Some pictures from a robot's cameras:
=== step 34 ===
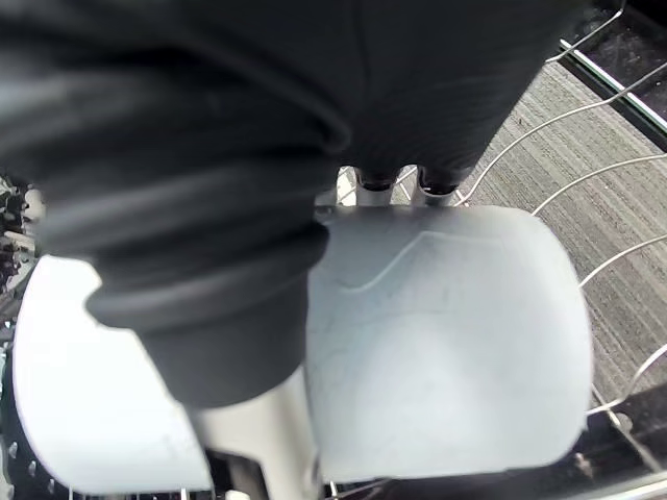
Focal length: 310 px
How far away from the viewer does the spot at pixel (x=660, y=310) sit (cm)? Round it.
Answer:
~46cm
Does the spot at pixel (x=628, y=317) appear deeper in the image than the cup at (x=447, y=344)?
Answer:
yep
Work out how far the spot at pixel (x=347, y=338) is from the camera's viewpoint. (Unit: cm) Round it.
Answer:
~9cm
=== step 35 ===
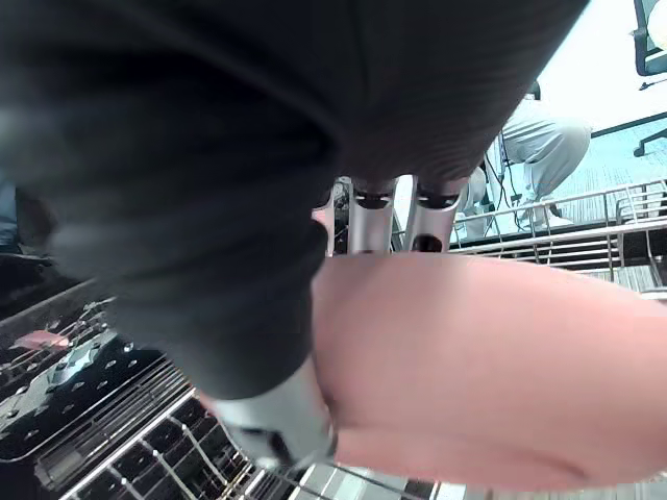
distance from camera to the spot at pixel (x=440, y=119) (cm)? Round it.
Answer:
~7cm
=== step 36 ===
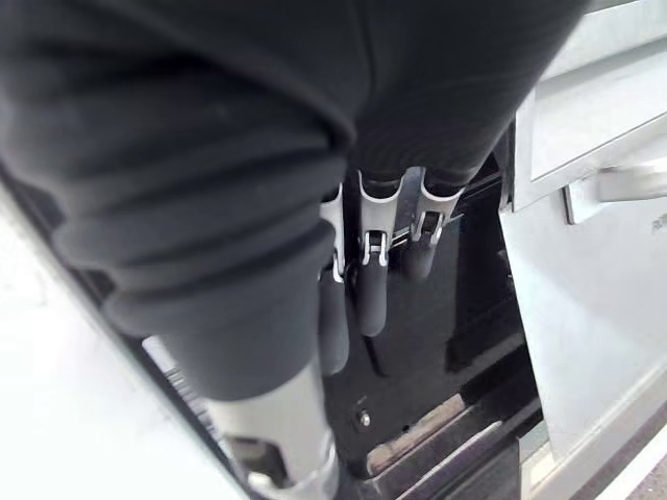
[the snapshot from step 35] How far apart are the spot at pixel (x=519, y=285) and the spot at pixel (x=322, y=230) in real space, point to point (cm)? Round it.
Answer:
~6cm
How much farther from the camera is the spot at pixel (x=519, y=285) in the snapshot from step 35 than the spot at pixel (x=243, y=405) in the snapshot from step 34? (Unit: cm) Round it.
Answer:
3cm
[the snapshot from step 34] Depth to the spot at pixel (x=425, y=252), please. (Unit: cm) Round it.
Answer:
~9cm
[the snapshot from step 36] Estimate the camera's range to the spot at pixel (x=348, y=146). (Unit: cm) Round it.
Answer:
~7cm
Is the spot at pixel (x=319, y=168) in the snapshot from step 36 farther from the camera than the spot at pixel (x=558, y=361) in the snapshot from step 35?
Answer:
nope
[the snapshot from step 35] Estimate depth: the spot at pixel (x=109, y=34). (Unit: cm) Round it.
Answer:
~4cm
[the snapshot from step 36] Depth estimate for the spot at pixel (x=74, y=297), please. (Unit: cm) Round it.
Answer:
~8cm
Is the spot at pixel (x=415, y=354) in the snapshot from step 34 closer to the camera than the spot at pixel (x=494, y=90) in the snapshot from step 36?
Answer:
nope
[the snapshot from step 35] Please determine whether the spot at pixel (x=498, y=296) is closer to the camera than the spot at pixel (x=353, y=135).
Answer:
nope
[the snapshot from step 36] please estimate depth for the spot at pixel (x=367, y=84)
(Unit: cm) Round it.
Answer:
~6cm
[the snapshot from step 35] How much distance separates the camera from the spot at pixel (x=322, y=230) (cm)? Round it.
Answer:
~7cm
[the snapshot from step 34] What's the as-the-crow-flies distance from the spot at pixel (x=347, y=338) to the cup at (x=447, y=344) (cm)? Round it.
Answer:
~3cm
